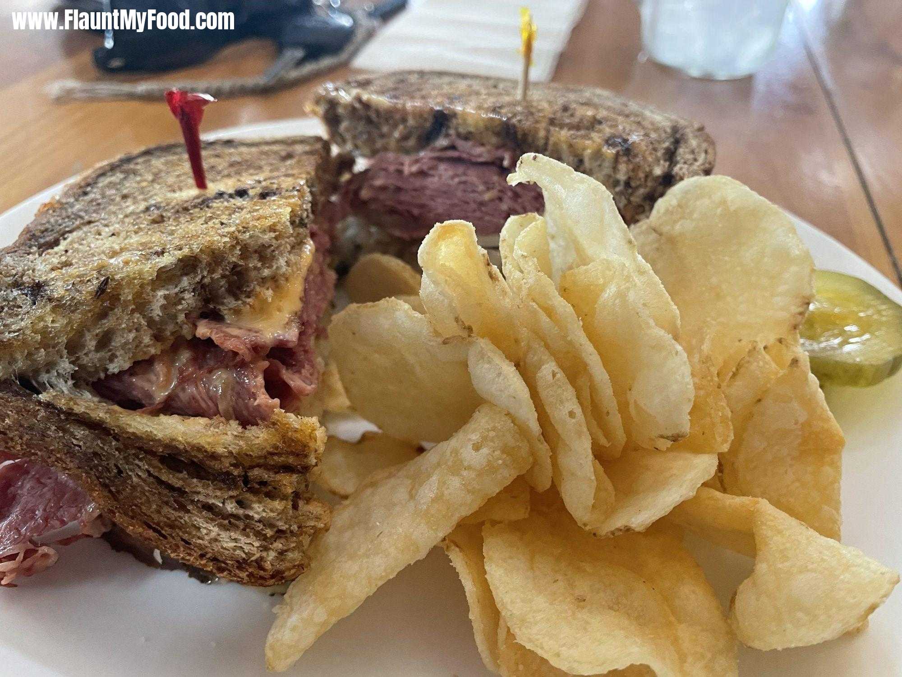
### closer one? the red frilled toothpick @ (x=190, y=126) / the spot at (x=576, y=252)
The spot at (x=576, y=252).

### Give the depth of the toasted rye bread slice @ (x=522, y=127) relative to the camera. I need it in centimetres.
27.1 centimeters.

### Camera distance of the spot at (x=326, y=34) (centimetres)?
45.0 centimeters.

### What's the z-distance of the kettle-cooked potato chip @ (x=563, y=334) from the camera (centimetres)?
18.5 centimeters.

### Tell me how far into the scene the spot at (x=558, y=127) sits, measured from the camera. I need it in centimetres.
27.2 centimeters.

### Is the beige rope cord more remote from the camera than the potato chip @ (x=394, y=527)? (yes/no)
Yes.

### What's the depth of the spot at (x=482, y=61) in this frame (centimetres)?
43.4 centimeters.

